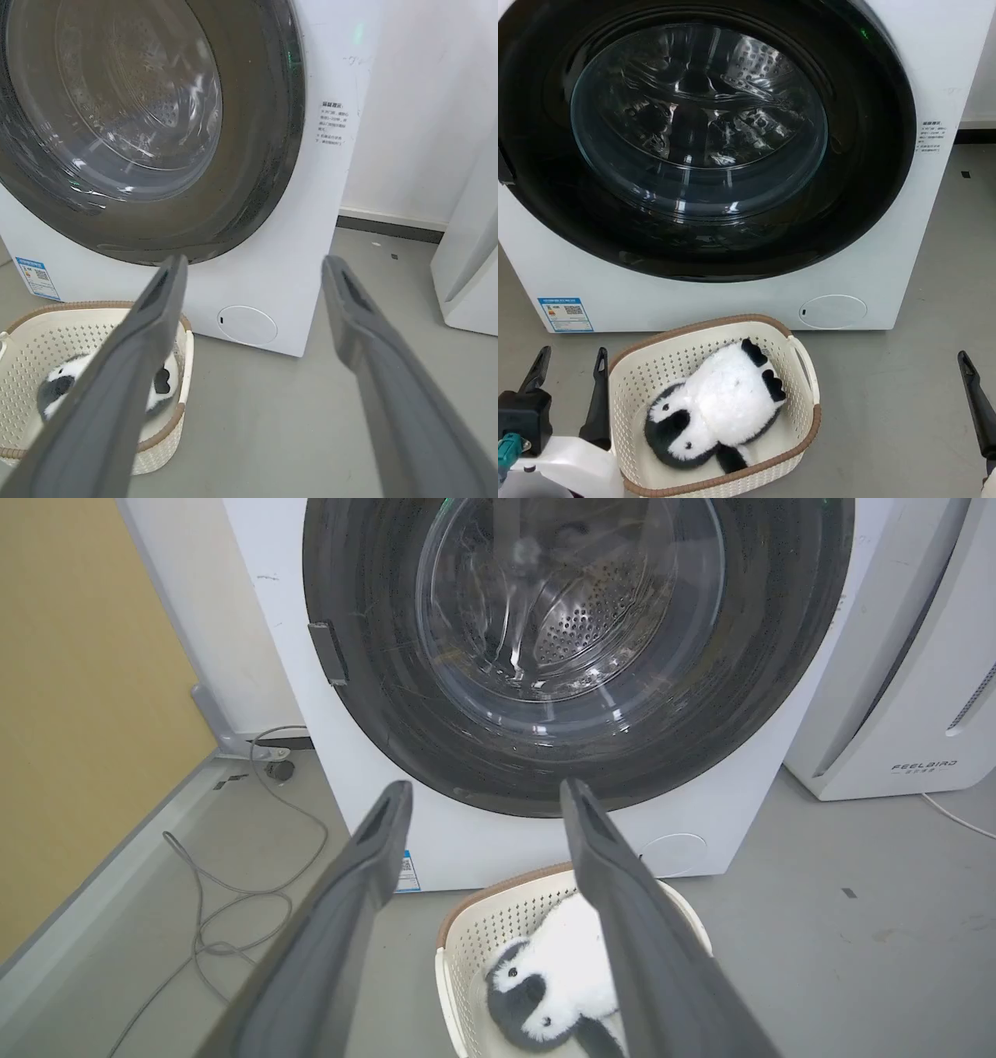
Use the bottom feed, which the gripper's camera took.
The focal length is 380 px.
Is the door at x=374, y=707 nearer the camera than point x=498, y=800, or is it the reverse?
[a] the door at x=374, y=707
[b] point x=498, y=800

[a] the door at x=374, y=707

I want to know how far the yellow wall at x=79, y=693 is from the camera.
[a] 201 mm
[b] 366 mm
[c] 1218 mm
[d] 667 mm

[d] 667 mm

Estimate the camera's range to point x=199, y=675.
[a] 431 mm
[b] 641 mm
[c] 953 mm
[d] 290 mm

[c] 953 mm

In this picture, how far from the camera is point x=642, y=652?
[a] 261 mm
[b] 438 mm

[b] 438 mm

Is point x=512, y=597 nearer to the point the photo was taken from than point x=177, y=812?
[a] Yes
[b] No

[a] Yes

i need the depth for point x=206, y=900
[a] 1507 mm
[b] 3164 mm
[c] 718 mm

[c] 718 mm

How far away does point x=493, y=859 sit from the point where this was shot?
[a] 876 mm
[b] 602 mm
[c] 1274 mm

[b] 602 mm

